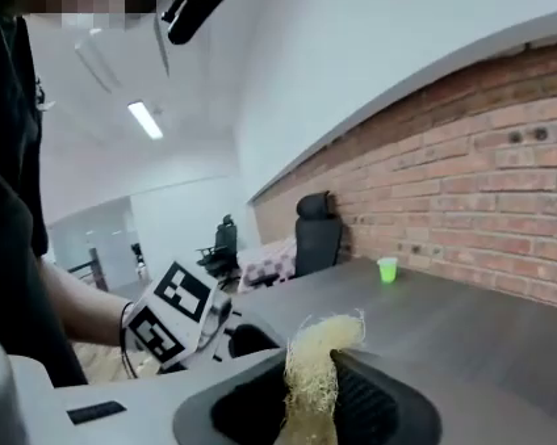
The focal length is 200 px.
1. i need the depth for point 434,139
around 0.59 metres
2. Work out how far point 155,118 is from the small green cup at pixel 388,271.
around 4.73 metres
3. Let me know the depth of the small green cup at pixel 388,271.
around 0.70 metres
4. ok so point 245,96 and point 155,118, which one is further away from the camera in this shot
point 155,118
